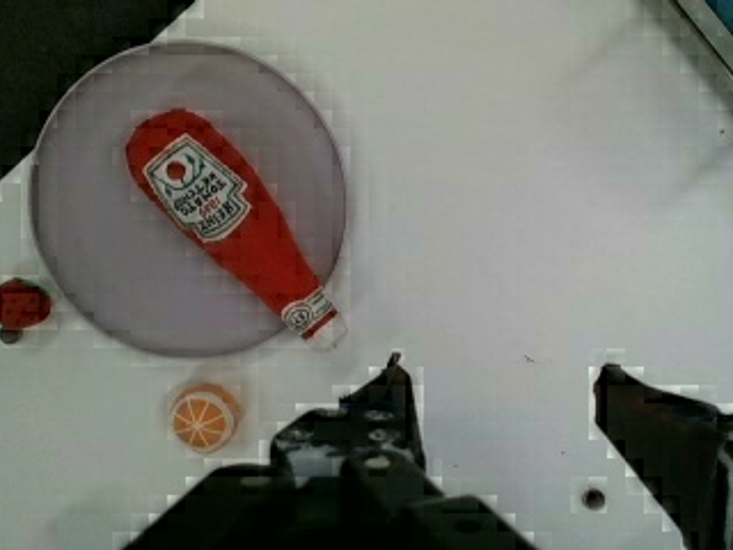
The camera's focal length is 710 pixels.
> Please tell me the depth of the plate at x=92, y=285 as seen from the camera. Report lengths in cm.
55.2cm.
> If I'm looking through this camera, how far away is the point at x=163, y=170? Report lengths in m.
0.504m.
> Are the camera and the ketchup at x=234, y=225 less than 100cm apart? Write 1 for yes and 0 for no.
1
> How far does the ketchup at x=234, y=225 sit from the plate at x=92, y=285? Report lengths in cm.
13.3cm.
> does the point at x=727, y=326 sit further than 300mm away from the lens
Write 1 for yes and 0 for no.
1
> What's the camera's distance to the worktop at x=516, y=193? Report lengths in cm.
55.3cm.
